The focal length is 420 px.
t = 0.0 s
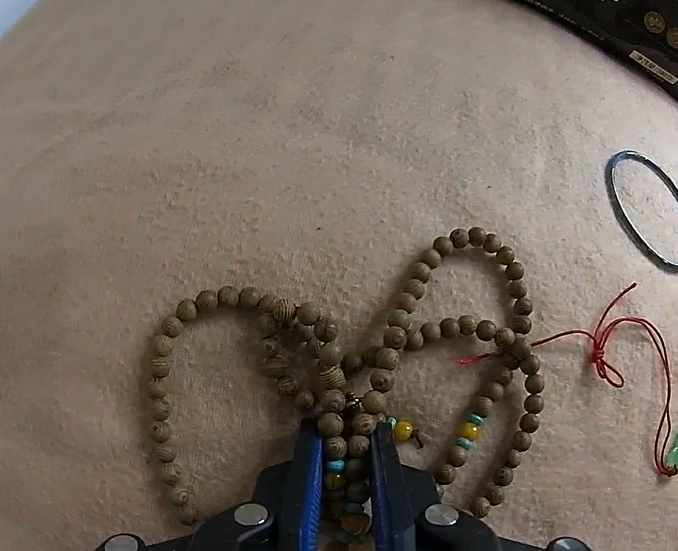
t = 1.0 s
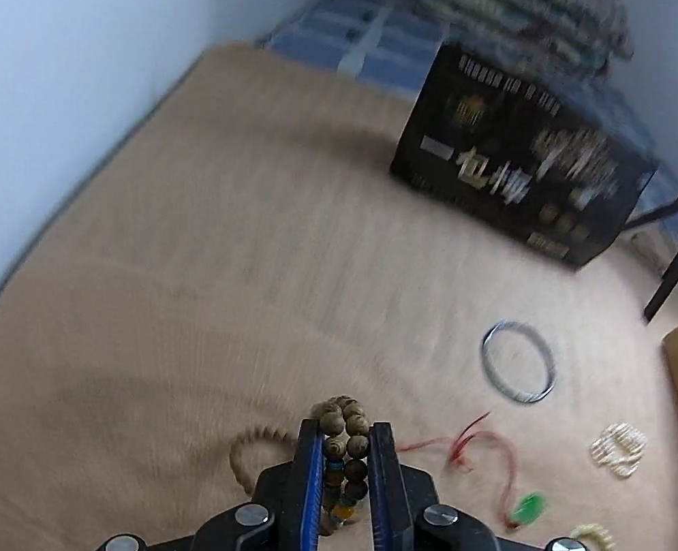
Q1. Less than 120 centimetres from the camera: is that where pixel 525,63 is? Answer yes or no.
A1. Yes.

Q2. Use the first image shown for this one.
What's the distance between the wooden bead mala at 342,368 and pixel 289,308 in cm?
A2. 2.4 centimetres.

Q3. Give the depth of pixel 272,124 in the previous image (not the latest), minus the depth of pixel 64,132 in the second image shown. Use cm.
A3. -11.5 centimetres.

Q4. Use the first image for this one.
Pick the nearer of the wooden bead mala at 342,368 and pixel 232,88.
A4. The wooden bead mala at 342,368.

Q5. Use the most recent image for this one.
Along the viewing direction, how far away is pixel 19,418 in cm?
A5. 19.5 centimetres.

